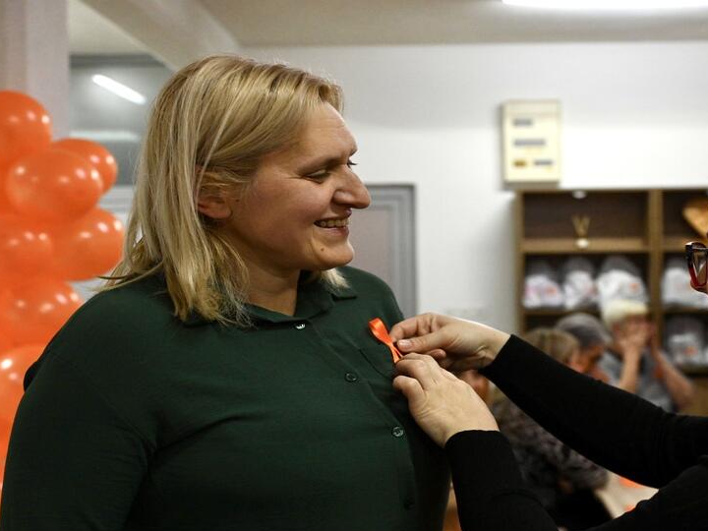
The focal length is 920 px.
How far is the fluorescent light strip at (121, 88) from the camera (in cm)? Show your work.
Endpoints: (92, 75), (145, 102)
Real size ≈ 37.8 cm
Apparent size = √((145 - 92)² + (102 - 75)²) = 59 px
Depth = focal length · real size / apparent size = 920 · 37.8 / 59 = 589.4 cm
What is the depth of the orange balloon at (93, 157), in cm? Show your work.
Endpoints: (61, 138), (114, 184)
Real size ≈ 23.1 cm
Apparent size = √((114 - 61)² + (184 - 138)²) = 70 px
Depth = focal length · real size / apparent size = 920 · 23.1 / 70 = 303.6 cm
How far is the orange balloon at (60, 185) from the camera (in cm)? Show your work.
Endpoints: (5, 185), (103, 185)
Real size ≈ 29.9 cm
Apparent size = 103 - 5 = 98 px
Depth = focal length · real size / apparent size = 920 · 29.9 / 98 = 280.7 cm
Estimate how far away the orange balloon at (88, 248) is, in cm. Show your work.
Endpoints: (90, 210), (90, 279)
Real size ≈ 21.6 cm
Apparent size = 279 - 210 = 69 px
Depth = focal length · real size / apparent size = 920 · 21.6 / 69 = 288.0 cm
